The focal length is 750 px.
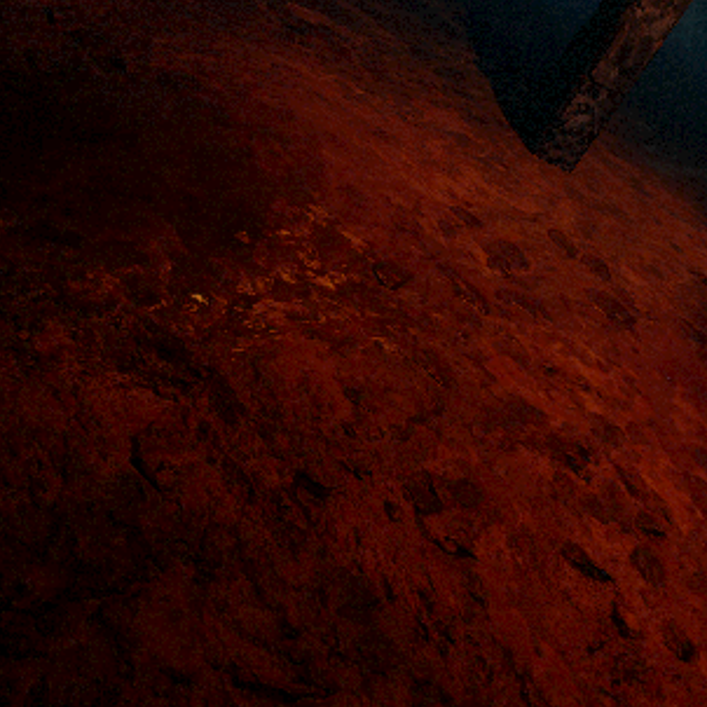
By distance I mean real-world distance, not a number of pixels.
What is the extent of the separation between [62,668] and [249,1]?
3.68m

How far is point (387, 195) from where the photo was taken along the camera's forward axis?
261 centimetres

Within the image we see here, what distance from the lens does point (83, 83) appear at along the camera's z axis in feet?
7.58

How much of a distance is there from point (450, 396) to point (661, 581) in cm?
65

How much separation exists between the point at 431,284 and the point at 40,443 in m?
1.39

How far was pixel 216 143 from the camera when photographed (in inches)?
90.2

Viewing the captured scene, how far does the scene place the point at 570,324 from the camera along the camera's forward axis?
2642 mm

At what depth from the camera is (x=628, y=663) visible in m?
1.64

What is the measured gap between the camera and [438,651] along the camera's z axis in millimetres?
1426

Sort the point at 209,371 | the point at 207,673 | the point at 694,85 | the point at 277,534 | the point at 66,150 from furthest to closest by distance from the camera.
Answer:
the point at 694,85
the point at 66,150
the point at 209,371
the point at 277,534
the point at 207,673

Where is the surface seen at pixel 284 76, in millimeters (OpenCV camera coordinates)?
(-292, -1131, 3005)

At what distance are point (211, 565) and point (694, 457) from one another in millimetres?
1659

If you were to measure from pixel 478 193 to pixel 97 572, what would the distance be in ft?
7.87

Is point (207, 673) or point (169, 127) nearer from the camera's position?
point (207, 673)

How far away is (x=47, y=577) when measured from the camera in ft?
3.76

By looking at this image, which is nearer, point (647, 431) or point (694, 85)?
point (647, 431)

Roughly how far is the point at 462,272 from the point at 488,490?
37.5 inches

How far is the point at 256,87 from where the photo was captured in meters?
2.75

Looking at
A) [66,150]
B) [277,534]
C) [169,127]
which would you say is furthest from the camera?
[169,127]

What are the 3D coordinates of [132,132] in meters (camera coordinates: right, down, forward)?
(-0.68, -0.67, 2.19)

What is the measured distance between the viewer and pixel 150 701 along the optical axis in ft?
3.59

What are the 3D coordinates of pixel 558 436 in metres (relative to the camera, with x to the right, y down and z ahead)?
(0.54, 0.22, 2.10)

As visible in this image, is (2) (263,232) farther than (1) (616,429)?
No
